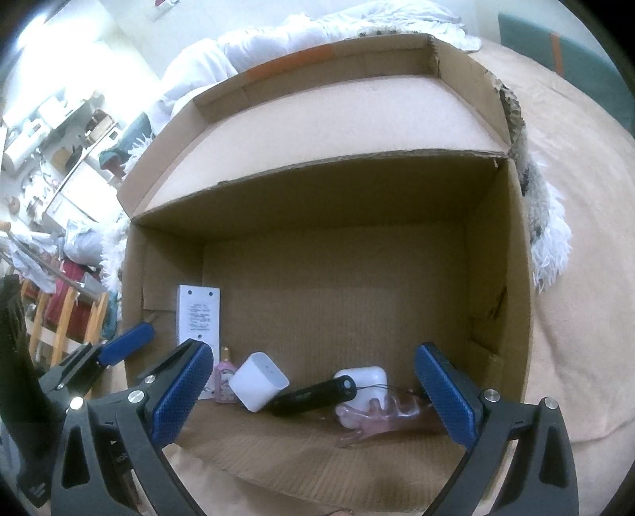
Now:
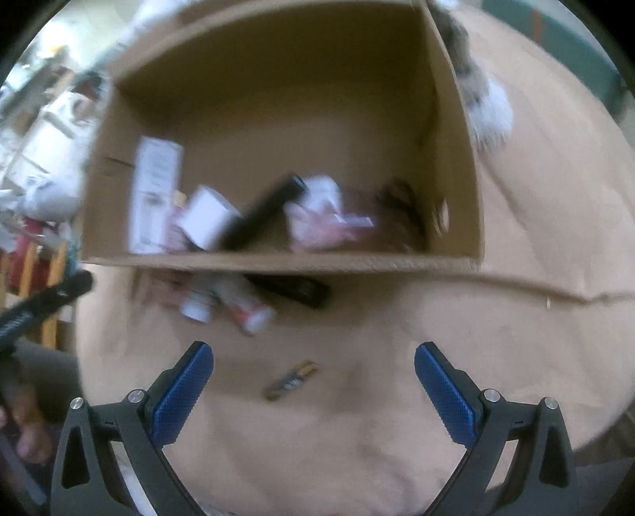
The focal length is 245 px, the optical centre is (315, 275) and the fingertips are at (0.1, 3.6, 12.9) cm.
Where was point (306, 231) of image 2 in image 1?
[352, 425]
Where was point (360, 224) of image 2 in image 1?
[404, 418]
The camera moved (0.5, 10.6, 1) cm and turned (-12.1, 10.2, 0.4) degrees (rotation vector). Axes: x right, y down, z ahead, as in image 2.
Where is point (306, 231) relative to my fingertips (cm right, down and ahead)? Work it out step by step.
Same point in image 1: (352, 425)
Lens distortion: too large to triangulate
Estimated depth ≈ 17.2 cm
Right of the camera = (x - centre x) × depth / focal length = (306 - 315) × 17.2 / 245 = -0.6 cm
Down from the camera = (y - centre y) × depth / focal length = (231 - 275) × 17.2 / 245 = -3.1 cm
Offset = (right, down, depth) - fingertips = (-0.6, -3.1, 17.2) - (0.1, 3.6, 12.9) = (-0.7, -6.7, 4.3) cm
Is that point where the fingertips would close? no
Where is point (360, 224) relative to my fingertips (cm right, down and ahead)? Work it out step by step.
Same point in image 1: (404, 418)
Lens distortion: too large to triangulate
Estimated depth ≈ 16.7 cm
Right of the camera = (x - centre x) × depth / focal length = (360 - 315) × 16.7 / 245 = 3.1 cm
Down from the camera = (y - centre y) × depth / focal length = (224 - 275) × 16.7 / 245 = -3.5 cm
Offset = (right, down, depth) - fingertips = (3.1, -3.5, 16.7) - (0.1, 3.6, 12.9) = (3.0, -7.1, 3.8) cm
Is that point where the fingertips would close? no
